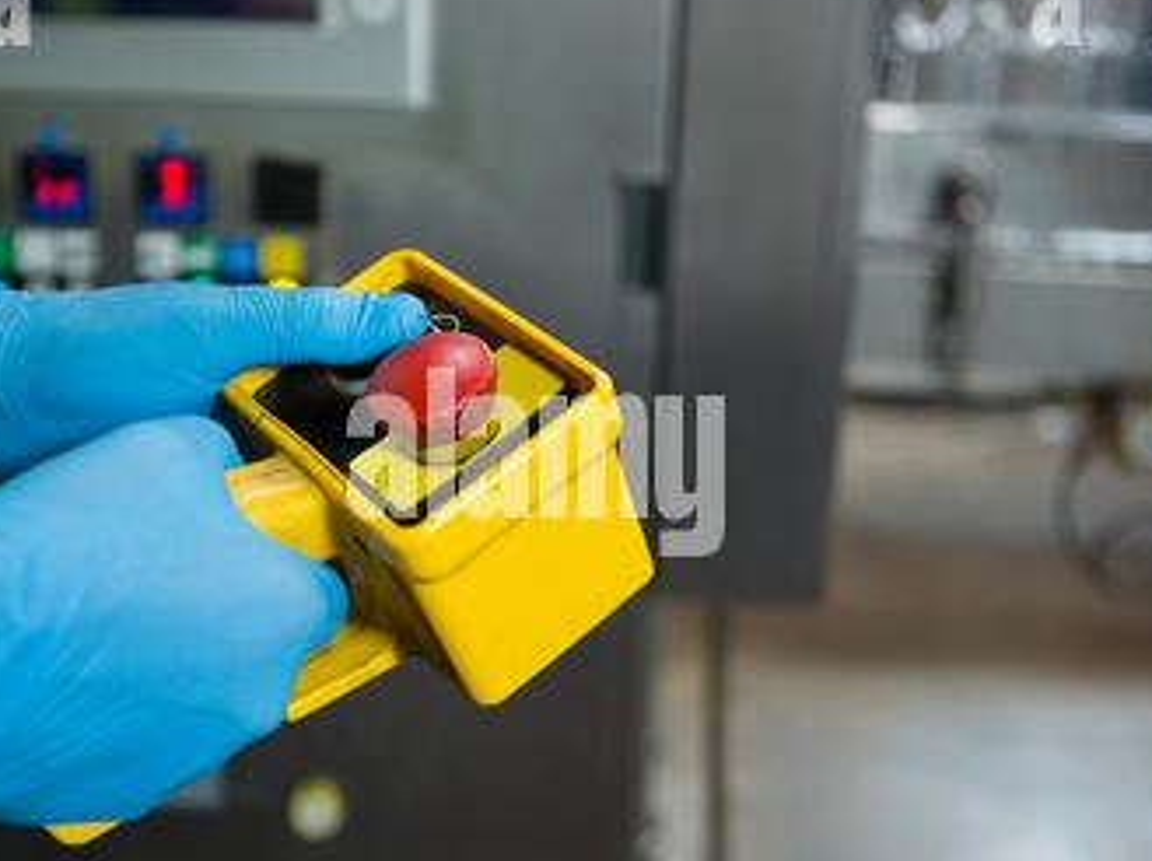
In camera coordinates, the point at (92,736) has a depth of 60.0 cm.
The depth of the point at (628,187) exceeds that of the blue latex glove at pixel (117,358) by 22.7 cm.
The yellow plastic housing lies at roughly 57.4 cm from the camera.
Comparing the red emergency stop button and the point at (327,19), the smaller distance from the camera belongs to the red emergency stop button.
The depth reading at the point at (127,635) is 59.3 cm.
